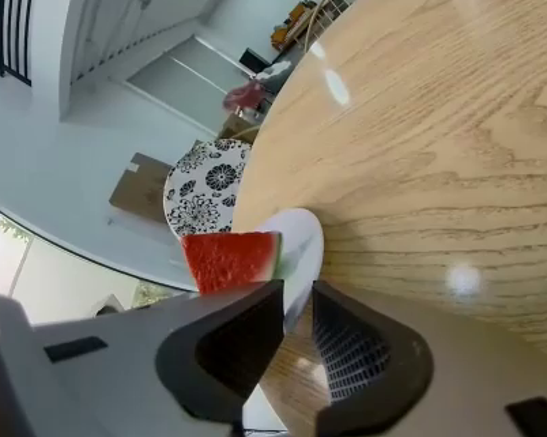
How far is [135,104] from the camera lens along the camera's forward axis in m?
2.40

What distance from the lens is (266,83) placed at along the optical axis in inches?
137.11

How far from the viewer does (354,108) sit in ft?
0.52

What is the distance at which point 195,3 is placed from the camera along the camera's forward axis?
9.390 feet

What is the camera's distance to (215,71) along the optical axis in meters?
3.77

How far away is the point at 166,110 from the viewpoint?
8.919 ft

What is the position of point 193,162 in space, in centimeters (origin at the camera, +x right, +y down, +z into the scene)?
(-26.1, -17.4, 63.5)

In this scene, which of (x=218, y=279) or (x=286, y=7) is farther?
(x=286, y=7)

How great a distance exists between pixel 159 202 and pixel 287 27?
5.10m

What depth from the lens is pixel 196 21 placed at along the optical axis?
3.65 meters

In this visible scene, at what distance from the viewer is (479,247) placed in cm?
6.4

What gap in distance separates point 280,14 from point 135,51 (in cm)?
351.1

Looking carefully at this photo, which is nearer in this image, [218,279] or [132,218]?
[218,279]

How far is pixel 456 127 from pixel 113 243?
2.43 m

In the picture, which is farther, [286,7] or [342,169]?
[286,7]

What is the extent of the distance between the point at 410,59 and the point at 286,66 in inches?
167.21

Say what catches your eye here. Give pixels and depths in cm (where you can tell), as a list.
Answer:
- tabletop [516,130]
- watermelon [231,257]: 15.1 cm

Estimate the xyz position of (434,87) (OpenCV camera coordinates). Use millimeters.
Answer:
(106, -83, 94)
